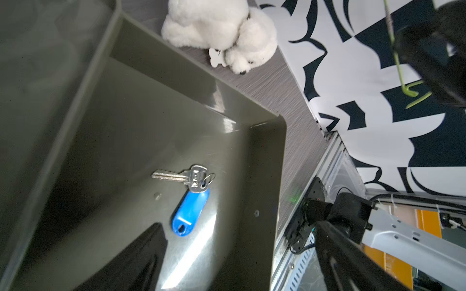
Query: Which side of the fingers is the white plush near [228, 26] on, and how far over, in centimeters? Use signs: + is left.
Result: 1.5
Query: Estimate how much forward motion is left before the fingertips draw even with the white plush near [228, 26]. I need it in centimeters.
Result: 28.1
